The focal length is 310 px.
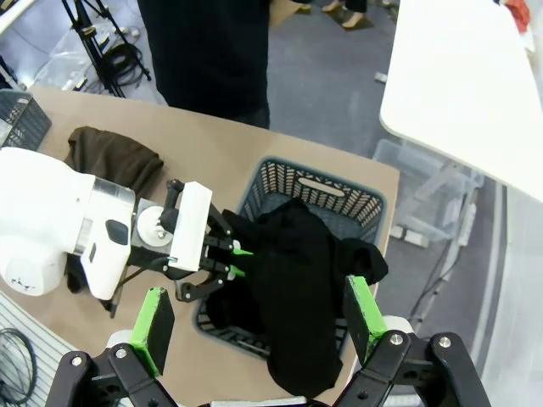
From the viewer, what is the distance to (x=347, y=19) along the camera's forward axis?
6.759 feet

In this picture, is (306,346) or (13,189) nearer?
(13,189)

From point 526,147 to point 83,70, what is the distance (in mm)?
2492

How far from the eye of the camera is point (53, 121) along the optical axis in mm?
714

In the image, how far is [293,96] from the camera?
180.5cm

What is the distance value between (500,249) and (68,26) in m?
3.778

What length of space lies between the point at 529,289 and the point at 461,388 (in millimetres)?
1592

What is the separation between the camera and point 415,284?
143.4 centimetres

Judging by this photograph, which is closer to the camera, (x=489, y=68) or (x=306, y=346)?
(x=306, y=346)

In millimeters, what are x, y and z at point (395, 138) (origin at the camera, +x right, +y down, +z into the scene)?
(735, -422, 1688)

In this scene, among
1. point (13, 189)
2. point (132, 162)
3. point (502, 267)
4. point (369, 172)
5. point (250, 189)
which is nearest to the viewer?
point (13, 189)

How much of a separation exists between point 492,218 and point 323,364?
1716 millimetres

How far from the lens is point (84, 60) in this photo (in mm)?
1846

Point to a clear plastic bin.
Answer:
(413, 188)

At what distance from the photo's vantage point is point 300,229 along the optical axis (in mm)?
403

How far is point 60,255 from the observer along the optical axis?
10.70 inches

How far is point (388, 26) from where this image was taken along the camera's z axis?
81.78 inches

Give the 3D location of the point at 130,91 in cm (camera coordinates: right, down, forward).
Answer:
(-95.2, -80.7, 184.0)
